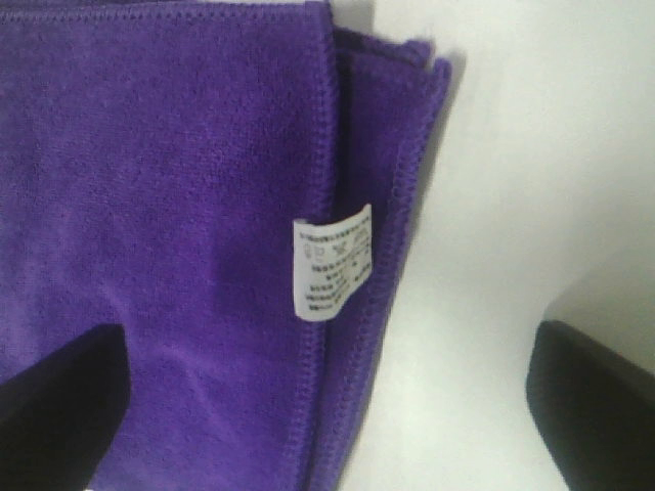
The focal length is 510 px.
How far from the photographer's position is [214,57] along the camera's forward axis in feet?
0.469

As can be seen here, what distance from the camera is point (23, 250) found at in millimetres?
191

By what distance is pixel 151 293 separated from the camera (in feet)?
0.556

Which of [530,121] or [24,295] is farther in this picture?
[24,295]

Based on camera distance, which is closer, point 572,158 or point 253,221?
point 572,158

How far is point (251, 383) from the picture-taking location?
0.160 meters

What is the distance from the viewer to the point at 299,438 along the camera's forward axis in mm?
155

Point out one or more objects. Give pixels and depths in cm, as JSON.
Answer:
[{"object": "towel", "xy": [163, 234], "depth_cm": 16.2}, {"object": "tag", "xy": [333, 264], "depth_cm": 12.7}]

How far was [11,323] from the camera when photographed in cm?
20.2

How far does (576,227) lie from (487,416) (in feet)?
0.187

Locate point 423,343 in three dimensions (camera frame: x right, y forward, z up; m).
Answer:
(0.027, 0.144, -0.032)

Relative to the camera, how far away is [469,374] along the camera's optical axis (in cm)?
14.0

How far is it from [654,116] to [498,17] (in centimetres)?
4.1

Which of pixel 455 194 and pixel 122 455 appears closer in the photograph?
pixel 455 194

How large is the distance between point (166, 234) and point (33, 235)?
61 millimetres

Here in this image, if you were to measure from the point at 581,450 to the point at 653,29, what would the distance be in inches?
3.47

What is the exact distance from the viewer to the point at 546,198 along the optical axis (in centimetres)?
12.4

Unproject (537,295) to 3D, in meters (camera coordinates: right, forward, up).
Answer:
(0.053, 0.129, -0.017)
